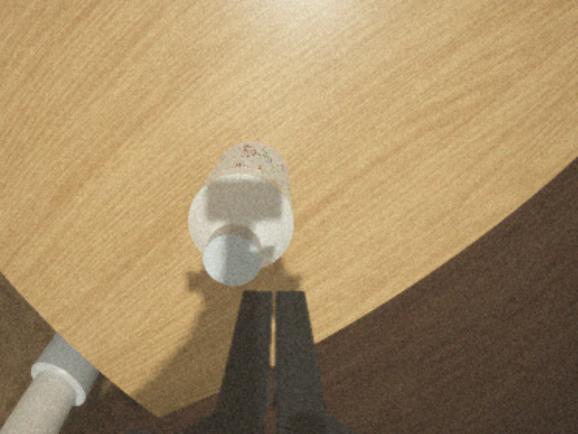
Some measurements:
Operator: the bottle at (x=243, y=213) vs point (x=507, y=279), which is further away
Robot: point (x=507, y=279)
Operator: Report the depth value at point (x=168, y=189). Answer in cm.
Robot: around 32.9cm
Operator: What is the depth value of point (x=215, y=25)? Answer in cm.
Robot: around 27.5cm
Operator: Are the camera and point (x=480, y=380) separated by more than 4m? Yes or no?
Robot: no
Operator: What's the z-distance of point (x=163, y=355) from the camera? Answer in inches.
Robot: around 16.0in
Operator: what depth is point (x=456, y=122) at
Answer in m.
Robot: around 0.312m
